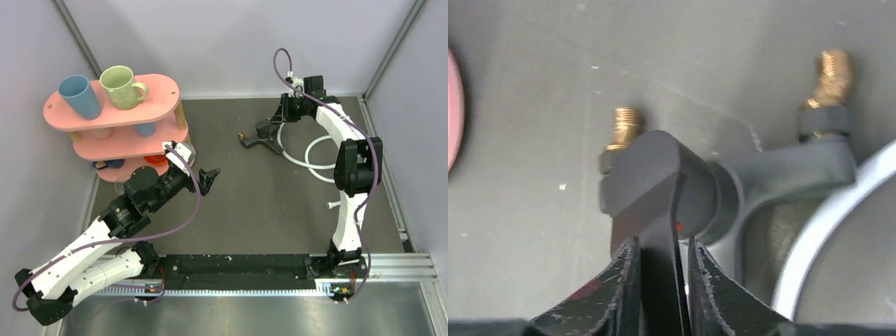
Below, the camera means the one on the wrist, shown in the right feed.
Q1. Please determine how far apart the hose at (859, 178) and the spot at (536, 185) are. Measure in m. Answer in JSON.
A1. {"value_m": 0.268}

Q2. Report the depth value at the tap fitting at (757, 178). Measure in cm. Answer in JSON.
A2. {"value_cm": 19.4}

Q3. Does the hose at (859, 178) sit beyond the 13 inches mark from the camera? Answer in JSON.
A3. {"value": false}

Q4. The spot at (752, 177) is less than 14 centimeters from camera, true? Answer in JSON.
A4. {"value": false}

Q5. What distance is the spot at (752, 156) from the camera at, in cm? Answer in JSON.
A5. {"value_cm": 20.1}

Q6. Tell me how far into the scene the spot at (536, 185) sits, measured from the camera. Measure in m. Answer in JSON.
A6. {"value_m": 0.350}

